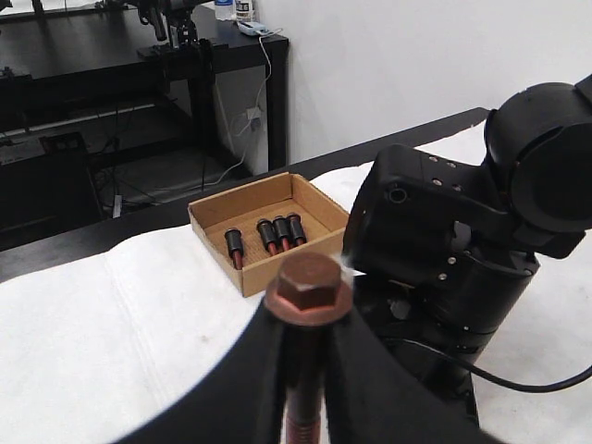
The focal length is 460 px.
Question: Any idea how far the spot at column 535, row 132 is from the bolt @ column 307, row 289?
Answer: roughly 186 mm

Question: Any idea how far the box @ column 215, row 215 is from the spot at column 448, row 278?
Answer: roughly 384 mm

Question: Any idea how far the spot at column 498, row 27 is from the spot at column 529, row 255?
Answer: roughly 709 mm

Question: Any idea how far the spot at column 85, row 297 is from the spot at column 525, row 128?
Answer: roughly 451 mm

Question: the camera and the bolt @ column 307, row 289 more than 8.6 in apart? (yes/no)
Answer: no

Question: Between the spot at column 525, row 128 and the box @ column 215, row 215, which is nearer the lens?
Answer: I'd say the spot at column 525, row 128.

